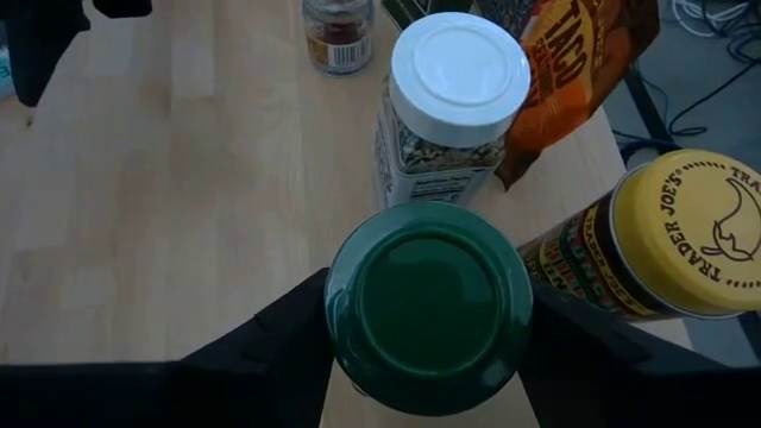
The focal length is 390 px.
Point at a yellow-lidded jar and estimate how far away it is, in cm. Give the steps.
Pixel: (685, 212)
Edge pixels: (686, 150), (686, 312)
Apparent size = 312 - 150 = 162 px
Physical size ≈ 4.8 cm
Depth = focal length × physical size / apparent size = 390 × 4.8 / 162 = 11.6 cm
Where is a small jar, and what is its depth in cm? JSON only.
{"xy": [337, 18], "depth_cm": 20.3}
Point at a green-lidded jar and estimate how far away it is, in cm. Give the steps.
Pixel: (429, 287)
Edge pixels: (326, 293), (528, 323)
Apparent size = √((528 - 326)² + (323 - 293)²) = 204 px
Physical size ≈ 4.3 cm
Depth = focal length × physical size / apparent size = 390 × 4.3 / 204 = 8.2 cm
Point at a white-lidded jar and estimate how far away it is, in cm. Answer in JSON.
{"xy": [456, 85], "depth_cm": 12.0}
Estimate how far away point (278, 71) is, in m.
0.420
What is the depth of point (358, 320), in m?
0.078
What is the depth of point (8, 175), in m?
0.360
